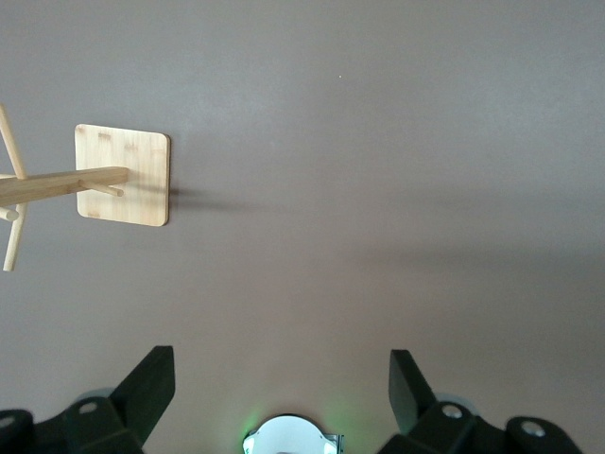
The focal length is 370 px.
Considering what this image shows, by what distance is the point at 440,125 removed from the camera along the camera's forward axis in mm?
585

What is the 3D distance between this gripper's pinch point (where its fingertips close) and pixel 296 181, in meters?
0.477

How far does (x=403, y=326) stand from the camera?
2.187 ft

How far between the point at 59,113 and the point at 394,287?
650mm

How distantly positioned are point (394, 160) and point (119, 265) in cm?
52.6

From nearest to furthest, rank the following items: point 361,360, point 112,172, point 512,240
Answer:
point 112,172 → point 512,240 → point 361,360

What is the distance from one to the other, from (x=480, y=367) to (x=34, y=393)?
89.3cm

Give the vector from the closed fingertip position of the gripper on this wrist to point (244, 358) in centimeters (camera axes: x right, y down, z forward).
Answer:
(-10.7, 18.3, 53.8)

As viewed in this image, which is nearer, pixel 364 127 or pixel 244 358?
pixel 364 127

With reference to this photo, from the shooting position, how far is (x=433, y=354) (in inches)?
26.60

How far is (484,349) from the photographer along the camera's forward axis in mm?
668

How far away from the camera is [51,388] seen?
745 mm

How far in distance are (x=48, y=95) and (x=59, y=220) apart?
21.7 centimetres

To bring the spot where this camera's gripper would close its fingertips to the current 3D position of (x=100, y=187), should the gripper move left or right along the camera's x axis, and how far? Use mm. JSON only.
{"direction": "left", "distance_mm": 263}

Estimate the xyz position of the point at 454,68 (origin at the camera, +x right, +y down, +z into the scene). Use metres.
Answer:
(0.231, -0.252, 0.565)

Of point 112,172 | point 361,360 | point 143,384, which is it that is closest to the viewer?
point 143,384

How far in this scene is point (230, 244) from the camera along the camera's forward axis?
651 millimetres

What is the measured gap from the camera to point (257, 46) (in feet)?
1.884

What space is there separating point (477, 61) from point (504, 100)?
75 mm

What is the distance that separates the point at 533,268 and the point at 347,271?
321mm

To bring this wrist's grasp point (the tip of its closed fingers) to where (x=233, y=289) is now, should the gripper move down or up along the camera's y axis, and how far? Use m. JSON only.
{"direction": "down", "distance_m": 0.045}

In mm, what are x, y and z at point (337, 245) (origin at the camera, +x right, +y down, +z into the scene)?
(57, 25, 640)

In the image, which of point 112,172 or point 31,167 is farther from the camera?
point 31,167

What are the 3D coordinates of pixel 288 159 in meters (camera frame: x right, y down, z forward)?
(-0.028, -0.119, 0.611)

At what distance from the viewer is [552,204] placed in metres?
0.603

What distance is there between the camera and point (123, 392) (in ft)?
0.381

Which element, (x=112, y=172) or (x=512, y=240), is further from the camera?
(x=512, y=240)
